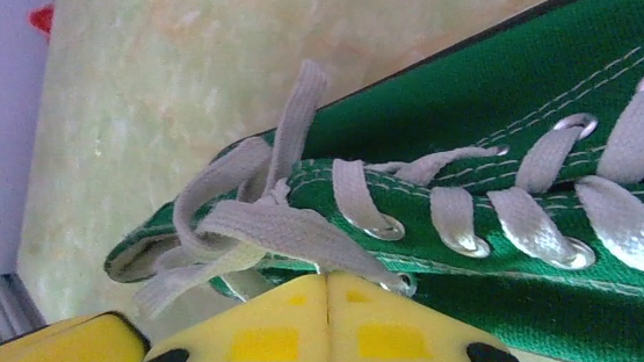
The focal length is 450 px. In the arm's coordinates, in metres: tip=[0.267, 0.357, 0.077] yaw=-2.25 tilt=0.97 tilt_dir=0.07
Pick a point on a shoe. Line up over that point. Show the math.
Shoe: at (499, 183)
Going straight down, the gripper lands at: (397, 283)
Error right in the image ≈ 0.031 m
Error up in the image ≈ 0.022 m
Image right, in the arm's axes = (cos(yaw), sin(yaw)) = (cos(-2.25), sin(-2.25)) = (-0.628, -0.778)
Image up, in the arm's axes = (-sin(yaw), cos(yaw)) = (0.778, -0.628)
Move = error right * image right + error up * image up = 0.031 * (-0.628, -0.778) + 0.022 * (0.778, -0.628) = (-0.002, -0.038) m
New position = tip + move = (0.267, 0.357) + (-0.002, -0.038) = (0.265, 0.319) m
Length of the move = sqrt((-0.002)^2 + (-0.038)^2) = 0.038 m
Lined up before the move (within 0.02 m)? 0.038 >= 0.02, so no
